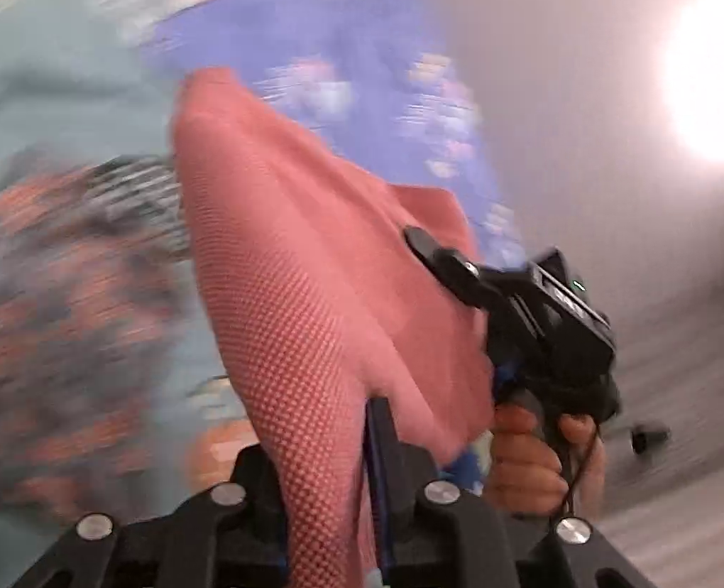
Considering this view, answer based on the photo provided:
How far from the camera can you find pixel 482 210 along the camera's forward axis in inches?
55.76

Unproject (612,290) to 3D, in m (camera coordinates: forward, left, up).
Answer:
(1.827, -1.187, 0.021)

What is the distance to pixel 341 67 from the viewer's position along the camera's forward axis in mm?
943

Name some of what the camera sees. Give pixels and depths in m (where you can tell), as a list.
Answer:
- blue patterned blanket (355, 66): 0.969 m
- salmon-pink knit cloth (284, 278)

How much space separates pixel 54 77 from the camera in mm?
326

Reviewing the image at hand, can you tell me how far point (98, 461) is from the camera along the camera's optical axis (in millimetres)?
245

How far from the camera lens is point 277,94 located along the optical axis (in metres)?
0.77

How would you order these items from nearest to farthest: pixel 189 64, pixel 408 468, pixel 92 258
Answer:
pixel 408 468 < pixel 92 258 < pixel 189 64

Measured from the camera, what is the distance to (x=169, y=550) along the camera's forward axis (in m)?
0.06

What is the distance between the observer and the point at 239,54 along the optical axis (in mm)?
693

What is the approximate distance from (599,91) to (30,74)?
1594 millimetres

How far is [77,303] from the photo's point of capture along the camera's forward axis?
267mm

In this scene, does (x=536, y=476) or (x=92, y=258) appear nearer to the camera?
(x=536, y=476)

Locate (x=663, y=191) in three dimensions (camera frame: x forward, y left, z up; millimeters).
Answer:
(1495, -1284, 434)

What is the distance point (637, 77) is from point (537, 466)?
1.61 m

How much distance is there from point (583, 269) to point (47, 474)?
1.95 metres

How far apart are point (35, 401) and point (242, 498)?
234 mm

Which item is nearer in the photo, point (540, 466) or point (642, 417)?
point (540, 466)
